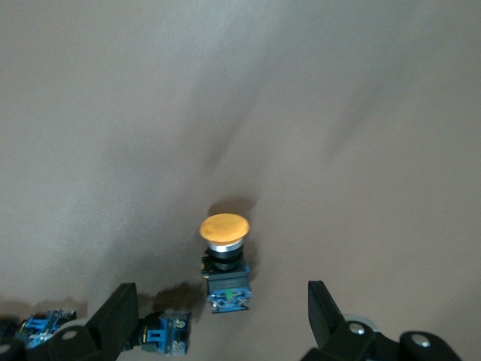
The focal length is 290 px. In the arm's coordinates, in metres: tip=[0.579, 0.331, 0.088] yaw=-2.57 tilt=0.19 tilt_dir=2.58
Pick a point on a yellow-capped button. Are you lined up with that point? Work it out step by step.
Yellow-capped button: pixel (224, 259)
Where the gripper would land: (220, 238)
Error right in the picture ≈ 0.002 m
Error up in the picture ≈ -0.023 m
Picture right, in the arm's axes = (cos(yaw), sin(yaw)) = (cos(-2.57), sin(-2.57)) = (-0.841, -0.541)
Picture up, in the arm's axes = (-sin(yaw), cos(yaw)) = (0.541, -0.841)
Move = error right × picture right + error up × picture up = 0.002 × (-0.841, -0.541) + (-0.023) × (0.541, -0.841) = (-0.014, 0.018) m
Target = tip + move = (0.579, 0.331) + (-0.014, 0.018) = (0.565, 0.349) m
Distance to move = √((-0.014)² + 0.018²) = 0.023 m
Lined up (within 0.02 m)? 0.023 ≥ 0.02, so no
